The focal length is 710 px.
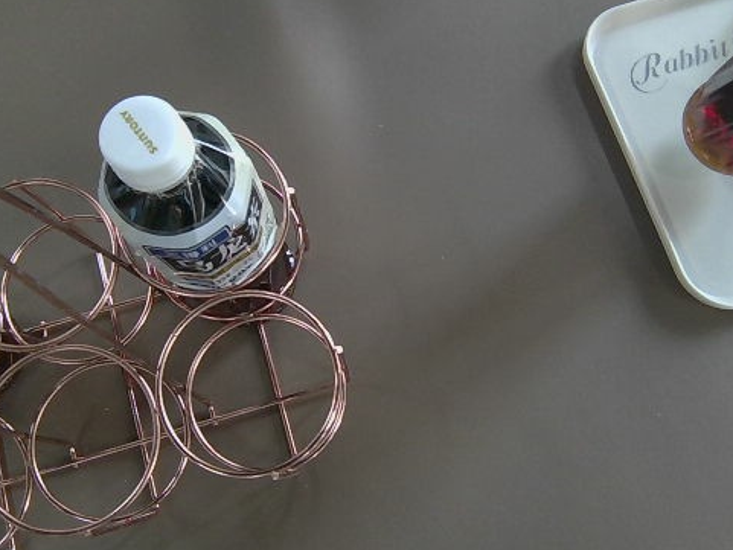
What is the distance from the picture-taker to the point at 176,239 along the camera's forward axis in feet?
0.914

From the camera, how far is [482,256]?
46.0 cm

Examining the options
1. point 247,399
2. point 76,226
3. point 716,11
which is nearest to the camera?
point 247,399

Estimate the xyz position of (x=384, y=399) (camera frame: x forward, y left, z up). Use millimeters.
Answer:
(436, -11, -77)

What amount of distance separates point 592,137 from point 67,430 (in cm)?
38.8

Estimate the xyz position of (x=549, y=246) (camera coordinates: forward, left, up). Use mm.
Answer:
(462, -118, 19)

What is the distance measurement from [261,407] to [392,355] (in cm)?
8.7

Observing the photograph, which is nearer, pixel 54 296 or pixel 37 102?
pixel 54 296

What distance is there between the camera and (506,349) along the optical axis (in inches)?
17.48

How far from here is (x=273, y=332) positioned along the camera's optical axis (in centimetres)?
44.7

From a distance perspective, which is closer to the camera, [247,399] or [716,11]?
[247,399]

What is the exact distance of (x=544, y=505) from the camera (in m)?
0.419

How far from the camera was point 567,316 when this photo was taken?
1.474 feet

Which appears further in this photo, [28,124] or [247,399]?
[28,124]

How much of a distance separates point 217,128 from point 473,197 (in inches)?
8.82

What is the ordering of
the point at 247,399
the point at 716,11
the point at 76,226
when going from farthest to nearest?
the point at 716,11
the point at 76,226
the point at 247,399

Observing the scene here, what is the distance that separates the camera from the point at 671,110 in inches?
19.08

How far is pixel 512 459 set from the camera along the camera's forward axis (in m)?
0.426

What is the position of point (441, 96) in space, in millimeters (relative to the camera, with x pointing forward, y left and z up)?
(490, -51, 122)

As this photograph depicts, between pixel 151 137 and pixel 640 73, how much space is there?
1.211 feet

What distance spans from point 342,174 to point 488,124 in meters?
0.105

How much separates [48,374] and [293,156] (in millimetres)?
211

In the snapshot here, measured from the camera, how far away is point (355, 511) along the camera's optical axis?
0.419 meters
